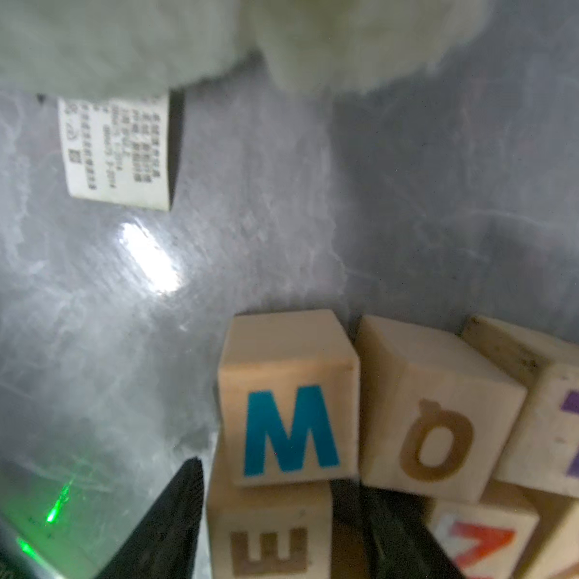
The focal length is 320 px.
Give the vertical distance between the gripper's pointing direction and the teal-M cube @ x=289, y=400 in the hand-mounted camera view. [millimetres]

Up by 39 millimetres

